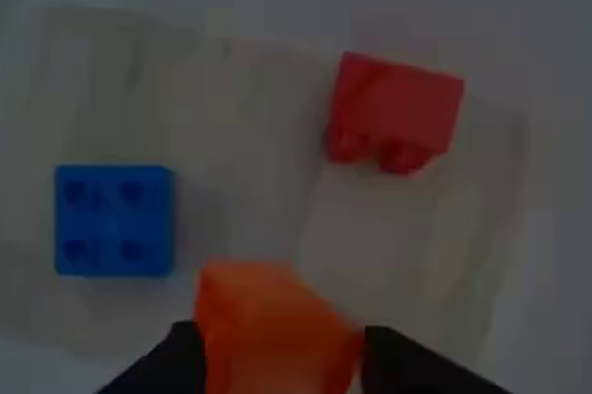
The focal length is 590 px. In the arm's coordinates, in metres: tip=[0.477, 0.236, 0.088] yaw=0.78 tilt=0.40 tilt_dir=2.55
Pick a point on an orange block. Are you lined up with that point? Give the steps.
Orange block: at (284, 347)
Spot straight below the gripper: (292, 354)
Error right in the image ≈ -0.001 m
Error up in the image ≈ 0.002 m
Image right, in the arm's axes = (cos(yaw), sin(yaw)) = (cos(0.78), sin(0.78)) = (0.711, 0.703)
Image up, in the arm's axes = (-sin(yaw), cos(yaw)) = (-0.703, 0.711)
Move = error right · image right + error up · image up = -0.001 · (0.711, 0.703) + 0.002 · (-0.703, 0.711) = (-0.002, 0.001) m
New position = tip + move = (0.477, 0.236) + (-0.002, 0.001) = (0.475, 0.237) m
Distance to move = √((-0.002)² + 0.001²) = 0.002 m
Lined up (within 0.02 m)? 0.002 < 0.02, so yes
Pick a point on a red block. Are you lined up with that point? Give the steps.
Red block: at (393, 100)
Spot straight below the gripper: (292, 354)
Error right in the image ≈ 0.026 m
Error up in the image ≈ 0.057 m
Image right, in the arm's axes = (cos(yaw), sin(yaw)) = (cos(0.78), sin(0.78)) = (0.711, 0.703)
Image up, in the arm's axes = (-sin(yaw), cos(yaw)) = (-0.703, 0.711)
Move = error right · image right + error up · image up = 0.026 · (0.711, 0.703) + 0.057 · (-0.703, 0.711) = (-0.022, 0.059) m
New position = tip + move = (0.477, 0.236) + (-0.022, 0.059) = (0.455, 0.295) m
Distance to move = √((-0.022)² + 0.059²) = 0.063 m
Lined up (within 0.02 m)? 0.063 ≥ 0.02, so no
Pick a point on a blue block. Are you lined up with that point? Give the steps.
Blue block: at (115, 198)
Spot straight below the gripper: (292, 354)
Error right in the image ≈ -0.048 m
Error up in the image ≈ 0.036 m
Image right, in the arm's axes = (cos(yaw), sin(yaw)) = (cos(0.78), sin(0.78)) = (0.711, 0.703)
Image up, in the arm's axes = (-sin(yaw), cos(yaw)) = (-0.703, 0.711)
Move = error right · image right + error up · image up = -0.048 · (0.711, 0.703) + 0.036 · (-0.703, 0.711) = (-0.059, -0.008) m
New position = tip + move = (0.477, 0.236) + (-0.059, -0.008) = (0.418, 0.228) m
Distance to move = √((-0.059)² + (-0.008)²) = 0.060 m
Lined up (within 0.02 m)? 0.060 ≥ 0.02, so no
